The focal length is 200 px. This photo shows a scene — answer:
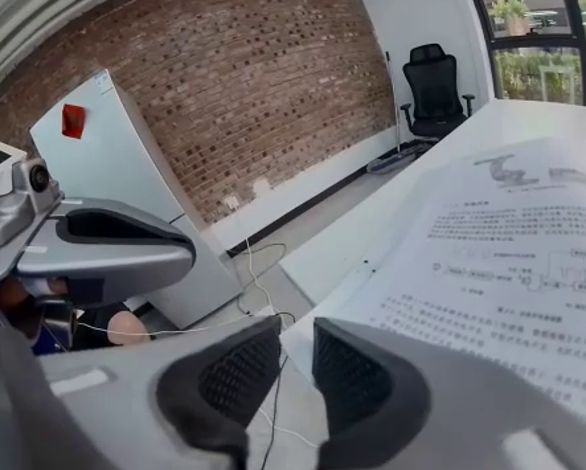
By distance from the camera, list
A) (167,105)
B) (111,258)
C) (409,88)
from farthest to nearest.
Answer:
(409,88) > (167,105) > (111,258)

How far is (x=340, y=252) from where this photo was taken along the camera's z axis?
0.19 m

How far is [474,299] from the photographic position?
0.10m

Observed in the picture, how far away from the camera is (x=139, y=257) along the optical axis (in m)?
0.10

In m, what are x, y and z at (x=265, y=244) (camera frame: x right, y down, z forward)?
(-0.260, 0.088, 1.858)

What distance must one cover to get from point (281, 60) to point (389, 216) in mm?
1941

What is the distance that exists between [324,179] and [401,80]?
1.55 metres

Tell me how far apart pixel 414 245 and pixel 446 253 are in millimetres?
27

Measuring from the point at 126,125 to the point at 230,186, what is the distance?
999 mm

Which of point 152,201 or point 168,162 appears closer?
point 152,201

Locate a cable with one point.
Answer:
(269,419)

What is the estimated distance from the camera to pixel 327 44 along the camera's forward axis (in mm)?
1455

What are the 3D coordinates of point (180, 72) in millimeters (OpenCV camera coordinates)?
(-883, -1244, 1139)

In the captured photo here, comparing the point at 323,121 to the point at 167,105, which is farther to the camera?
the point at 323,121

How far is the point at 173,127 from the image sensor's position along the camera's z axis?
1296 mm

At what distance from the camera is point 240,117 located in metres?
1.47

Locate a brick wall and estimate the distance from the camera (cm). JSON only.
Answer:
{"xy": [241, 52], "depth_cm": 124.5}

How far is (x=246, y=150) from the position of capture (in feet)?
5.26

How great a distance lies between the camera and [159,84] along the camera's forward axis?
111.4 cm
